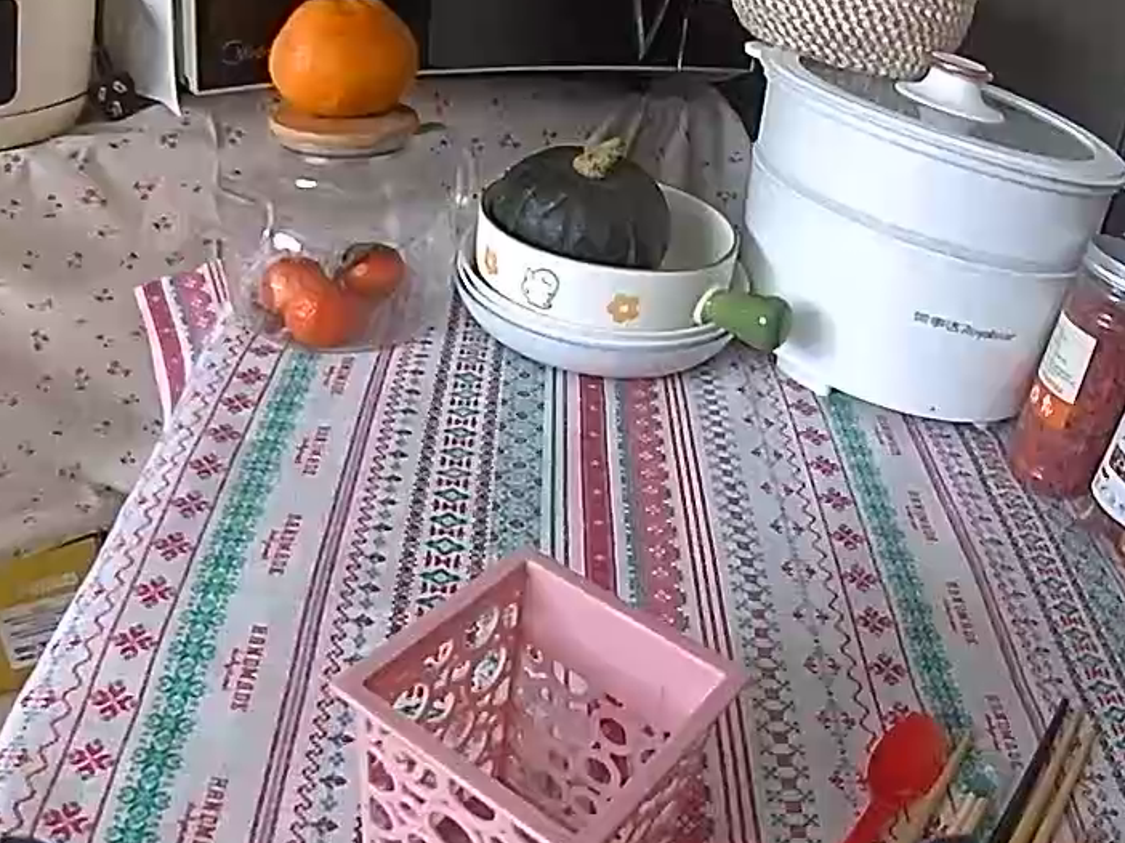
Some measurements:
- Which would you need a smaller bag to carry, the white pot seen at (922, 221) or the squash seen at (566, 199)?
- the squash
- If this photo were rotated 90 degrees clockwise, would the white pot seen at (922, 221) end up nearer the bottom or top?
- bottom
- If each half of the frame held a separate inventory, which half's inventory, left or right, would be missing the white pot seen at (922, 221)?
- left
